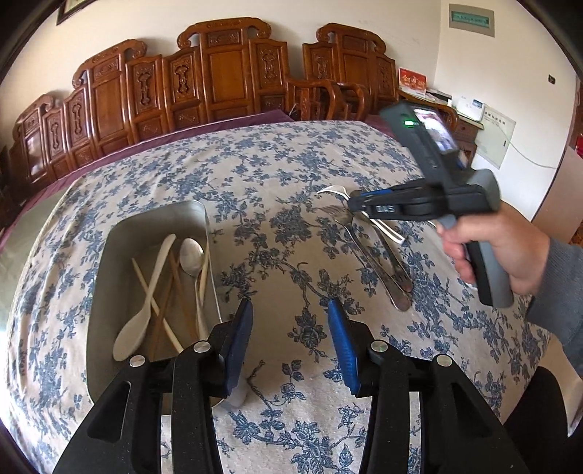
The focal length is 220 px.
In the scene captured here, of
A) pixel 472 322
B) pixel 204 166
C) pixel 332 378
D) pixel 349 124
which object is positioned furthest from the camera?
pixel 349 124

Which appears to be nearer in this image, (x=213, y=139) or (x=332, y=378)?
(x=332, y=378)

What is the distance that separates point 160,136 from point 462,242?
130.7 cm

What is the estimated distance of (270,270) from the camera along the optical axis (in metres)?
0.23

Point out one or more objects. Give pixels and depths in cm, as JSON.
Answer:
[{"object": "metal spoon", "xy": [191, 255], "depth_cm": 22.8}, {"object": "white spoon", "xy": [146, 306], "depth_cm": 18.5}, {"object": "metal tray", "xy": [175, 212], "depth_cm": 23.0}]

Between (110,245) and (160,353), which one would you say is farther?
(110,245)

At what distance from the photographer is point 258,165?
39.8 centimetres

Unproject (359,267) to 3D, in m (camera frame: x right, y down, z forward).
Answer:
(0.075, 0.021, 0.239)

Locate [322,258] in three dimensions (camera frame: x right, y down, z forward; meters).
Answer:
(0.035, 0.012, 0.246)

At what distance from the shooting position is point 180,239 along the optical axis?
0.25 metres

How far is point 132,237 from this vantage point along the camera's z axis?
0.726ft

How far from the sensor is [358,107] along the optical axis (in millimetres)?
728

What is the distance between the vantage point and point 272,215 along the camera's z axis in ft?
0.97

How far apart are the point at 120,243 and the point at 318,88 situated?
90.8cm

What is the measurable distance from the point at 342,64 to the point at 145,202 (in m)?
1.41

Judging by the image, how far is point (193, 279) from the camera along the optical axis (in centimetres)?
22.1

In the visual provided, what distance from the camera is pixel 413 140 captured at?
0.15 meters

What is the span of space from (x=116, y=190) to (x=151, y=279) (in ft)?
1.02
